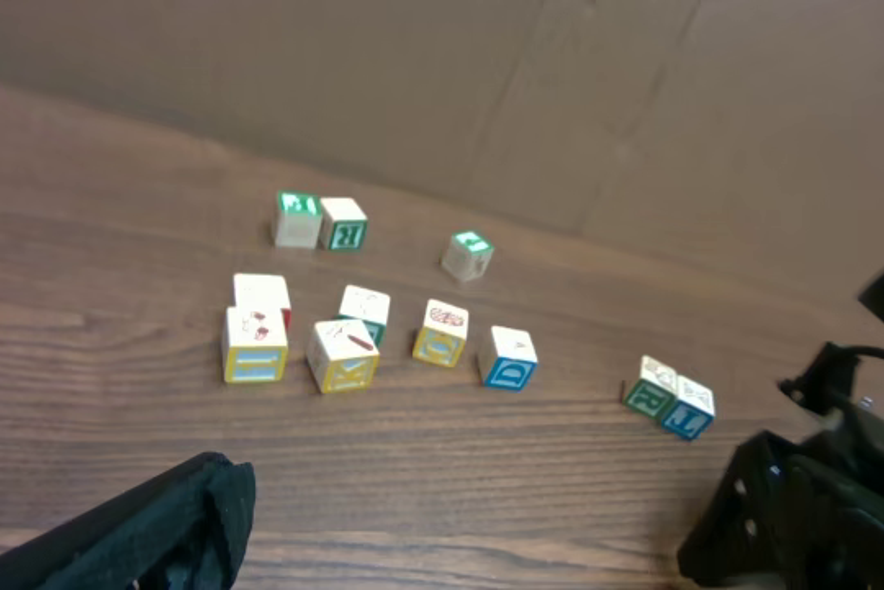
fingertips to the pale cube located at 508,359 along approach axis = 23 cm
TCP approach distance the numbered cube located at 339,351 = 19 cm
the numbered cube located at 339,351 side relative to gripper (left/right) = left
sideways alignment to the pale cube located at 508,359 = 1 cm right
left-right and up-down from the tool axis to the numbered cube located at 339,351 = 9 cm left, then 9 cm down
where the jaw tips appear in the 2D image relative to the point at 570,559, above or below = above
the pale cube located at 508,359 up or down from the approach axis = down
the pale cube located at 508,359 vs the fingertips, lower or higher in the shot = higher
